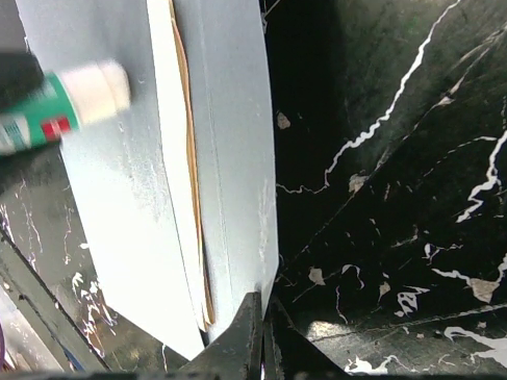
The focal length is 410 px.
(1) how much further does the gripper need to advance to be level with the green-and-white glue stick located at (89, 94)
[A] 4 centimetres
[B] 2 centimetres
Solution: A
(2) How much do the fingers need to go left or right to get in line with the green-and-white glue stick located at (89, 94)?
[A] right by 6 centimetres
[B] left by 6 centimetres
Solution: B
